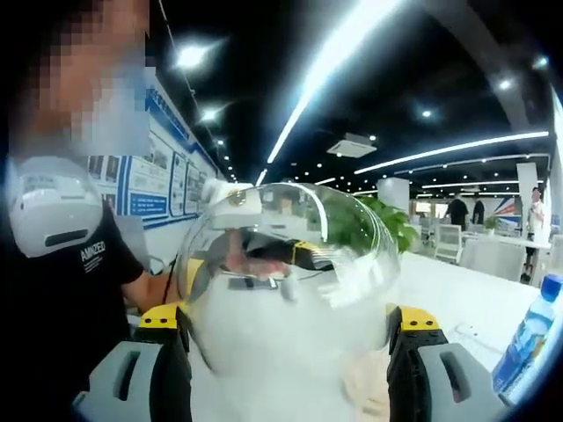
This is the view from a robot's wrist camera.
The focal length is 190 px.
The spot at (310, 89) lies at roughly 6.7 ft from the camera.
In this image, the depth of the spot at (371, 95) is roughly 7.1 ft.
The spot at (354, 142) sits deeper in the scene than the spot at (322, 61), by 7.0 ft.
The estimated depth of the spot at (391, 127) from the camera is 9.4 ft.
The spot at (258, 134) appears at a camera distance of 12.5 ft.
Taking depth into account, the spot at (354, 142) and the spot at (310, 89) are 6.3 ft apart.
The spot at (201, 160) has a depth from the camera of 13.5 ft.
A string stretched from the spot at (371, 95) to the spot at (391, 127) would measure 3.3 ft.
